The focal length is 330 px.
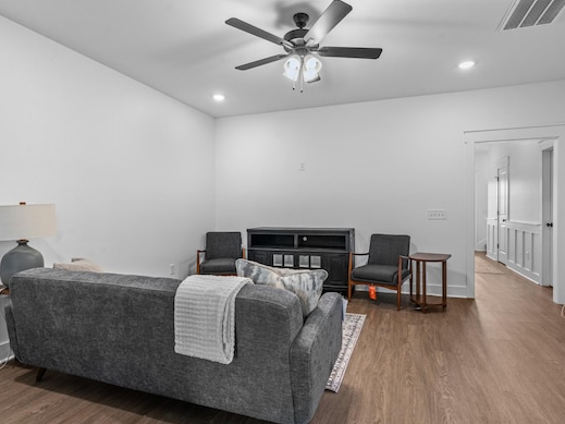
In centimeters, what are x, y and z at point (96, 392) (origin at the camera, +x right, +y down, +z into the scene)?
(-120, 117, 216)

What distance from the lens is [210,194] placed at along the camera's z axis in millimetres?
5361

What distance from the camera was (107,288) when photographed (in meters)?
1.89

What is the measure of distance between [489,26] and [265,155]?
3258mm

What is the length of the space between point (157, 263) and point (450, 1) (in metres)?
3.99

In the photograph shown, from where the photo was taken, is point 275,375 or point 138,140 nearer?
point 275,375

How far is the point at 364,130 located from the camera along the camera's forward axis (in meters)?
4.64

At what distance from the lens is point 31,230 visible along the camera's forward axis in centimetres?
239

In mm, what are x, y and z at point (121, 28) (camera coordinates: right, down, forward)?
(-1335, -1517, 2805)

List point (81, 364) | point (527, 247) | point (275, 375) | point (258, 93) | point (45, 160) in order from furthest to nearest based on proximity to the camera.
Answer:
point (527, 247) → point (258, 93) → point (45, 160) → point (81, 364) → point (275, 375)

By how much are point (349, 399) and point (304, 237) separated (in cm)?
288

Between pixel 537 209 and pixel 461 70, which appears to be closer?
pixel 461 70

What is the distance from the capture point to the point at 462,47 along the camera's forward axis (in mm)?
3030

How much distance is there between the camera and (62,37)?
2951 mm

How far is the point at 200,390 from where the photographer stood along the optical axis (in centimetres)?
173

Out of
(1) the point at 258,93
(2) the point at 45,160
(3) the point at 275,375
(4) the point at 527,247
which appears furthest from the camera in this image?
(4) the point at 527,247

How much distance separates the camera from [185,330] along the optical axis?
5.52ft

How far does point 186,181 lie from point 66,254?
6.44ft

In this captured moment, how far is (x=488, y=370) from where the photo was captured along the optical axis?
2.32 metres

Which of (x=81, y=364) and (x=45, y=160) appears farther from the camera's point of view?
(x=45, y=160)

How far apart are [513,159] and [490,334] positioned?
4365mm

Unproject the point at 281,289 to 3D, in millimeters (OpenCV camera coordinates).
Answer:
(-3, 392, 1659)

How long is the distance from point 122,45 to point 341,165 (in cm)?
298
